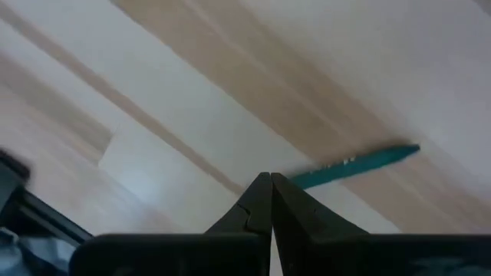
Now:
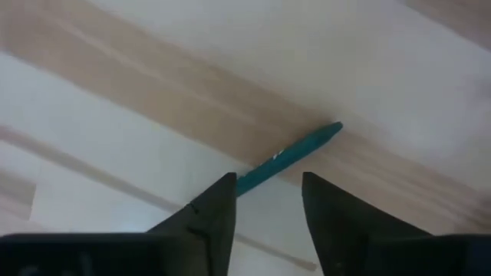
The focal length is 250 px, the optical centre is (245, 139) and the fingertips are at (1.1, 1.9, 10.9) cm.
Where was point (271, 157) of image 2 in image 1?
[341, 162]
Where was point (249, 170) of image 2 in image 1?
[315, 169]
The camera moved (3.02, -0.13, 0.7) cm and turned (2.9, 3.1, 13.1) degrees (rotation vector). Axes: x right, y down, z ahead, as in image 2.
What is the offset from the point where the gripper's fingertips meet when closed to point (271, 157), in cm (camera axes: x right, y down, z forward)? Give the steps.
In image 1: (341, 162)
Lens distortion: small
With the camera's turn undone = (341, 162) rotated by (-2.9, -3.1, -13.1) degrees = (330, 154)
Parallax in x = 330 − 271 = 59 px
Pixels from centre = 330 − 245 = 85 px
Depth = (focal length × move right − pixels from centre × move ahead) ÷ parallax = (250 × 3.02 − 85 × 0.7) ÷ 59 = (755 − 59.5) ÷ 59 = 695.5 ÷ 59 = 11.8 cm
Right of the camera = (x − centre x) × depth ÷ focal length = (271 − 245) × 11.8 ÷ 250 = 1.2 cm
Down from the camera = (y − centre y) × depth ÷ focal length = (157 − 139) × 11.8 ÷ 250 = 0.8 cm
Offset = (right, down, depth) − fingertips = (1.2, 0.8, 11.8) − (1.1, 1.9, 10.9) = (0.1, -1.1, 0.9) cm
Between the fingers? maybe
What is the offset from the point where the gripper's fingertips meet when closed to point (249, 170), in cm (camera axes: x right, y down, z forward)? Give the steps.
In image 1: (315, 169)
Lens distortion: small
With the camera's turn undone = (315, 169) rotated by (-2.9, -3.1, -13.1) degrees = (307, 166)
Parallax in x = 307 − 249 = 58 px
Pixels from centre = 307 − 245 = 62 px
Depth = (focal length × move right − pixels from centre × move ahead) ÷ parallax = (250 × 3.02 − 62 × 0.7) ÷ 58 = (755 − 43.4) ÷ 58 = 711.6 ÷ 58 = 12.3 cm
Right of the camera = (x − centre x) × depth ÷ focal length = (249 − 245) × 12.3 ÷ 250 = 0.2 cm
Down from the camera = (y − centre y) × depth ÷ focal length = (170 − 139) × 12.3 ÷ 250 = 1.5 cm
Offset = (right, down, depth) − fingertips = (0.2, 1.5, 12.3) − (1.1, 1.9, 10.9) = (-0.9, -0.4, 1.4) cm
Between the fingers? maybe
